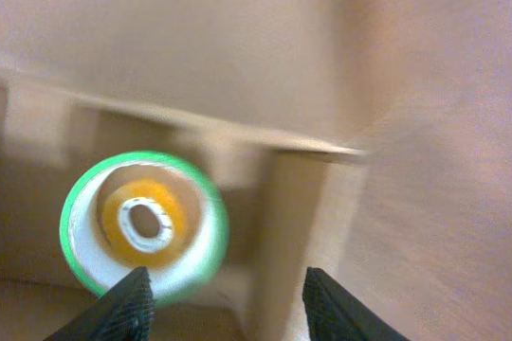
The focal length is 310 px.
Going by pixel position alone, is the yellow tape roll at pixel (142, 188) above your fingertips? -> yes
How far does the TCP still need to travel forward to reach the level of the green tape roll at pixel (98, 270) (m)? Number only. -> 0.068
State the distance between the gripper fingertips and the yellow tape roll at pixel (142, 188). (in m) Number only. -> 0.138
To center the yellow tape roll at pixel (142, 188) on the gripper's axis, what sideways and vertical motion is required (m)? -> 0.062 left, then 0.032 down
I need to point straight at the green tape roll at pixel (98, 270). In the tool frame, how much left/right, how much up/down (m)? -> 0.078 left, then 0.059 down
